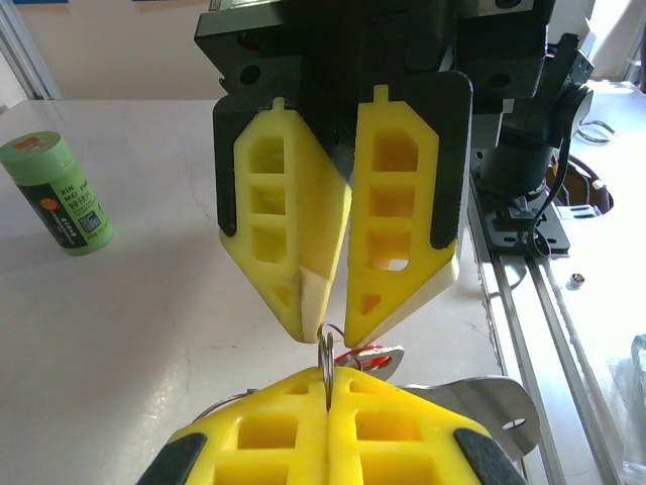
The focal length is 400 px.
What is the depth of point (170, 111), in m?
0.611
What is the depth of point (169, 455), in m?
0.060
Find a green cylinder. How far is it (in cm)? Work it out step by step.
Location: (38, 161)
Endpoints: (34, 208), (83, 174)
Size in the image = sqrt((83 - 34)^2 + (208 - 174)^2) = 60 px
Physical size: about 5.0 cm
Distance from the camera = focal length * physical size / size in the image = 400 * 5.0 / 60 = 33.3 cm
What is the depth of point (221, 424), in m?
0.068
